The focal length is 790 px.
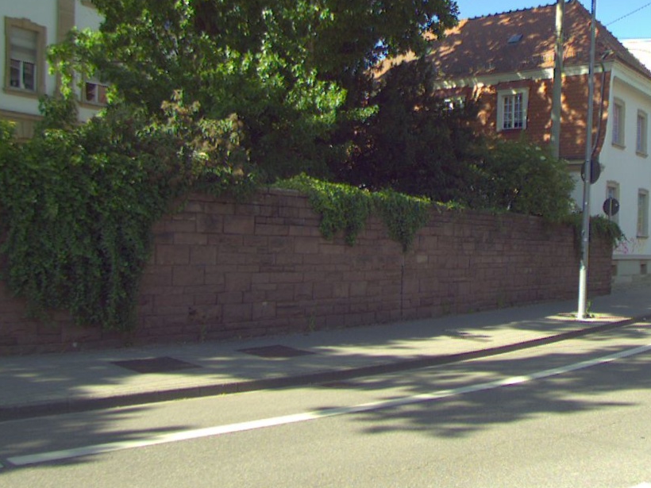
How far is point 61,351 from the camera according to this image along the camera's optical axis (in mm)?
10608

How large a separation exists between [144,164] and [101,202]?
1.02 meters

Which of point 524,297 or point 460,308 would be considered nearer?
point 460,308

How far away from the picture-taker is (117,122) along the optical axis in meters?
11.7

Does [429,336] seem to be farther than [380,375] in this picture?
Yes

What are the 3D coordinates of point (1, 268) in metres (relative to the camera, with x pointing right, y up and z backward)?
(-4.11, -0.31, -10.17)

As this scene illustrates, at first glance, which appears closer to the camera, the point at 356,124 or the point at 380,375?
the point at 380,375

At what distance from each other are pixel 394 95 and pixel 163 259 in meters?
9.39

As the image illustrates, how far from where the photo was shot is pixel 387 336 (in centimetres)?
1337

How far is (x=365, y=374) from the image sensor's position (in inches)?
417

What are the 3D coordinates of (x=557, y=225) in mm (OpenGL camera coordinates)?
(6680, 503, -22408)

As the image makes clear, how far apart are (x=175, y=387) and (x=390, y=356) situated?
11.8 feet

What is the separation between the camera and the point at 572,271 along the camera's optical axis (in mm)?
23365

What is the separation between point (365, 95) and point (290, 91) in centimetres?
361

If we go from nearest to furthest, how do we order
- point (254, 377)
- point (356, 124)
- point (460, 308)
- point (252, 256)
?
point (254, 377)
point (252, 256)
point (460, 308)
point (356, 124)

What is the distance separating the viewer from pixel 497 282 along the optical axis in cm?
1944

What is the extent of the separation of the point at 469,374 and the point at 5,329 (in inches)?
238

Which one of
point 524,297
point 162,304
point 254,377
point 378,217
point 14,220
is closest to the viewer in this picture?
point 254,377

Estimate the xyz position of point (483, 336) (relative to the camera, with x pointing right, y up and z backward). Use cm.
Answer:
(281, -157, -1381)

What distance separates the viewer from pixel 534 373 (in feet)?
34.3

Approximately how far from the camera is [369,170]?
2013 cm

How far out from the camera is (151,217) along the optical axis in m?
11.2

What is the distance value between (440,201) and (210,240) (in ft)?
21.2
